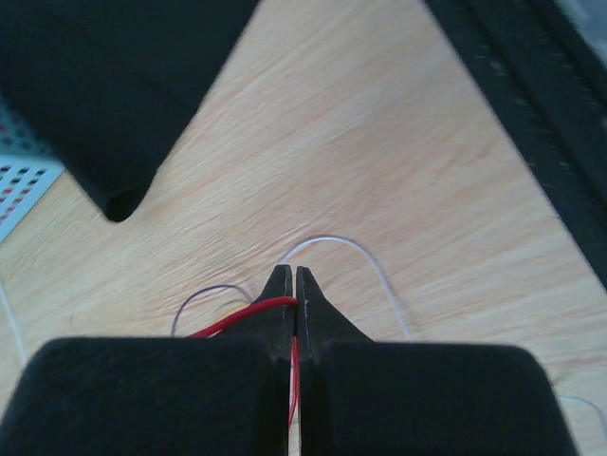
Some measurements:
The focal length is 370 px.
What is the distance between pixel (394, 183) and pixel (512, 297), measured point to point? Report lengths in cm. Reply in plain English. Answer: Roughly 9.7 centimetres.
Judging from the image, how far is pixel (559, 368) from pixel (125, 66)? Report lengths in cm. Reply in plain English. Answer: Around 37.2 centimetres.
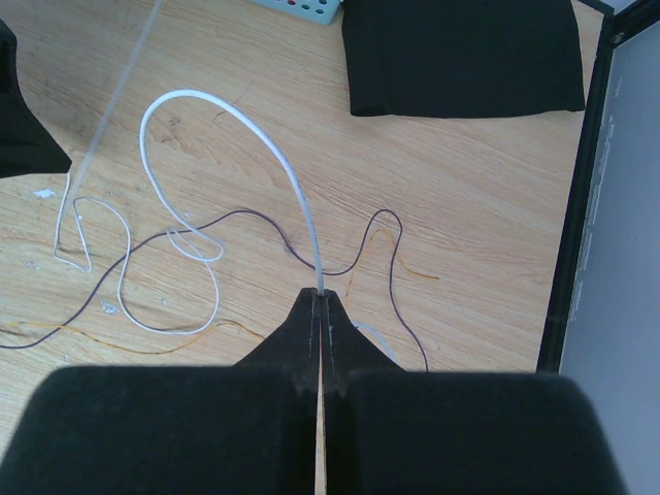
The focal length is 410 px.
What is the distance between pixel (599, 322) and pixel (206, 173), measured point to point? Report lengths in cm. Reply in plain English. Answer: Roughly 47.8 centimetres.
Judging from the image, how far is pixel (498, 359) from pixel (458, 419)? Report lengths in cm. Reply in plain English. Answer: Around 45.5 centimetres.
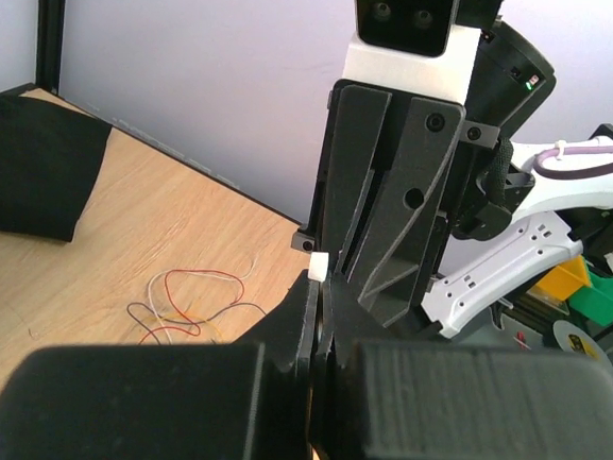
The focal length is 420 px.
What is the distance between pixel (92, 168) and pixel (559, 291), measured point to point? Report lengths in cm. Reply in plain English. Answer: Roughly 103.5 centimetres.
Judging from the image, how far is pixel (311, 140) from pixel (601, 278)? Report lengths in cm. Reply in plain English. Answer: Around 83.0 centimetres.
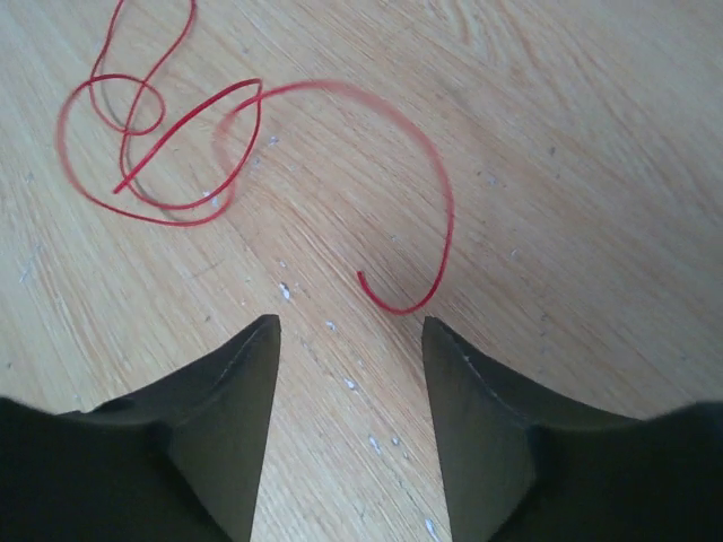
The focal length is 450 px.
What is the distance between pixel (229, 258) and pixel (185, 201), measured point to point? Report lengths in cm. Reply in plain English. Answer: Roughly 4.4 centimetres.
Judging from the image, how far is pixel (368, 151) from pixel (327, 69)? Report lengths in cm. Reply in plain English. Answer: Around 5.3 centimetres.
